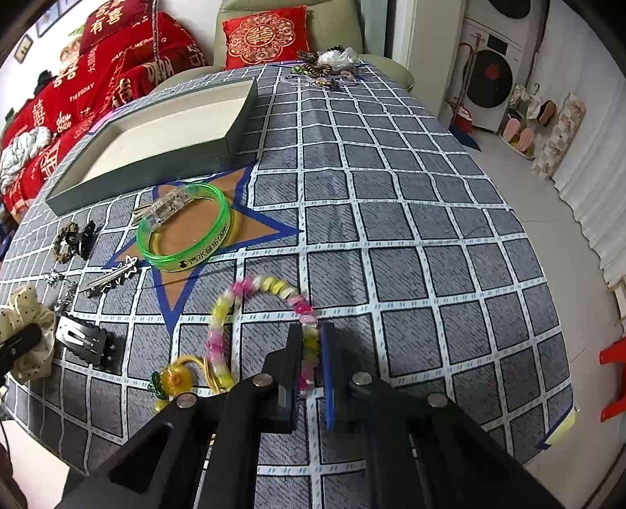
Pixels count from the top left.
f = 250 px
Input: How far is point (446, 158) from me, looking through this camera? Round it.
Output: ~23 cm
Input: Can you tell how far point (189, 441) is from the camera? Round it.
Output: ~5 cm
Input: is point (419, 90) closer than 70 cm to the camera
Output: no
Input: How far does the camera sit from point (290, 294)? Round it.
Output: ~14 cm
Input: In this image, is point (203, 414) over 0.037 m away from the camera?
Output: yes
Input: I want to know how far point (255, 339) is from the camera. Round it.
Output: ~13 cm
